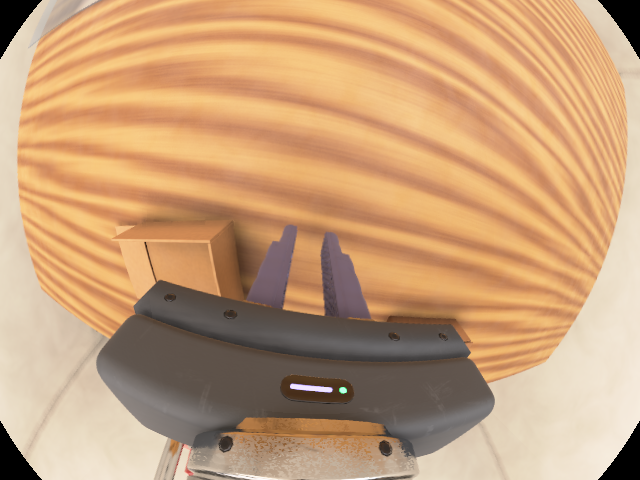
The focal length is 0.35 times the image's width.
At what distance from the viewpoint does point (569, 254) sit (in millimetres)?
273

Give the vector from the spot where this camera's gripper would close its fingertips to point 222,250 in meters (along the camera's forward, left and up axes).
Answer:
(-0.005, 0.085, -0.010)

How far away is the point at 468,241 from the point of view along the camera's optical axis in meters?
0.25

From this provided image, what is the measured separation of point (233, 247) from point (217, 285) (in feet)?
0.18

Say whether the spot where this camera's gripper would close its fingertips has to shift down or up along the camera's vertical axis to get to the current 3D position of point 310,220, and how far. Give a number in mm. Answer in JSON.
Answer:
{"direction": "up", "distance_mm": 21}

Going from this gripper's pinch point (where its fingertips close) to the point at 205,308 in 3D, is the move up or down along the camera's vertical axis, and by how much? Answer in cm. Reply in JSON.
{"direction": "down", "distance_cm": 2.3}

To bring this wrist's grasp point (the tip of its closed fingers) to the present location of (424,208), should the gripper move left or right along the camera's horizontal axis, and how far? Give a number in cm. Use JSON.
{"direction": "right", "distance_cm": 13.0}

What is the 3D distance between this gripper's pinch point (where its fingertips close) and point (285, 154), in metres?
0.09

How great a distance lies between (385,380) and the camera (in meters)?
0.05

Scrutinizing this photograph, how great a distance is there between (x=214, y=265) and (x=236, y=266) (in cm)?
6.1

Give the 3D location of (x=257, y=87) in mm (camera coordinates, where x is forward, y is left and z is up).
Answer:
(182, 64, 155)

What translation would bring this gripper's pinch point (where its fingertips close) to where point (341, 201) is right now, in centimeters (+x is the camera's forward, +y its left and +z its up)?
(2.1, -3.3, 4.1)

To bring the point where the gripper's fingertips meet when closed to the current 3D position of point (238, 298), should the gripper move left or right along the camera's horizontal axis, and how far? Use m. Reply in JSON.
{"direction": "left", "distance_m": 0.087}

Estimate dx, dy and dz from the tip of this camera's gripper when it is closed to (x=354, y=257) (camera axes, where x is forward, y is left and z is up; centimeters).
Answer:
(4.5, -5.0, -2.0)

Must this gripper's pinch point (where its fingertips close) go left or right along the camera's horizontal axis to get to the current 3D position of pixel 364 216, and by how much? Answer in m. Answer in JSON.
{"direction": "right", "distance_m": 0.058}

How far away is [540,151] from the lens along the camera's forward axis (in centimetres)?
20.0

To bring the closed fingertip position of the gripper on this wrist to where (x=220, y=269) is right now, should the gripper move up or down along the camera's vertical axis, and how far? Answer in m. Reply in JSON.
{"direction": "down", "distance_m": 0.028}

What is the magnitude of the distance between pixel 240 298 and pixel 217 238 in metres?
0.10

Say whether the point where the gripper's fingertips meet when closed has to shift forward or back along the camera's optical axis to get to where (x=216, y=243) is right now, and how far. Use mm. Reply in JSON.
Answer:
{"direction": "back", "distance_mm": 20}

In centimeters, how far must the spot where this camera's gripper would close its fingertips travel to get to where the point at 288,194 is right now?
5.6
